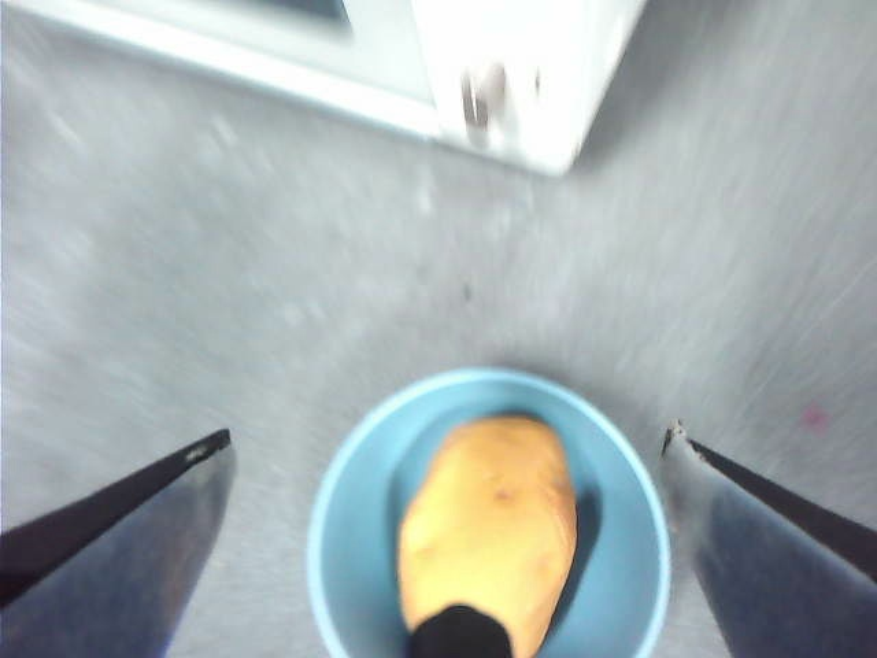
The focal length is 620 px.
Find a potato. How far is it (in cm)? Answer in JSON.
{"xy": [488, 524], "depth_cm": 20.9}
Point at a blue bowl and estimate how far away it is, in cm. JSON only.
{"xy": [613, 602], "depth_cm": 22.5}
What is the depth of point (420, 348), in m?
0.295
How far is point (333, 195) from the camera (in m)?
0.326
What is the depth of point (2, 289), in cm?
33.4
